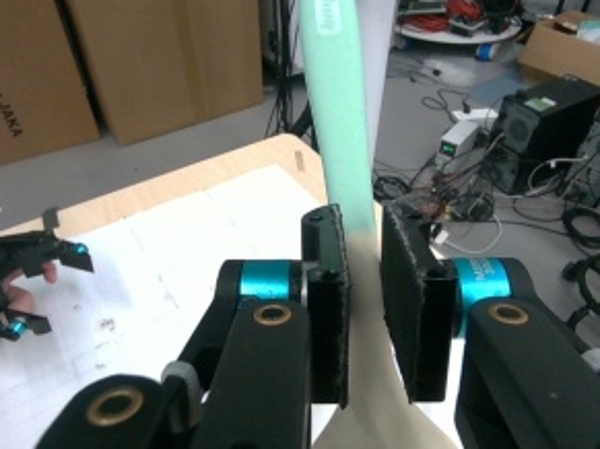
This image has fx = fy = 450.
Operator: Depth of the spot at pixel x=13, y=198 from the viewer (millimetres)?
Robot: Depth: 1780 millimetres.
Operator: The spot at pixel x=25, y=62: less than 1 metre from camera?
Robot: No
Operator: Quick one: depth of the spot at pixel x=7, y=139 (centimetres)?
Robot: That's 187.0 centimetres.
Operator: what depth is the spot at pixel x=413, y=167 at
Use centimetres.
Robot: 193.5 centimetres.
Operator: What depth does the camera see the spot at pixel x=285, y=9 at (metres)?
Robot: 1.422 metres from the camera.
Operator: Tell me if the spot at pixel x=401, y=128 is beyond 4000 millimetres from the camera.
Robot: No
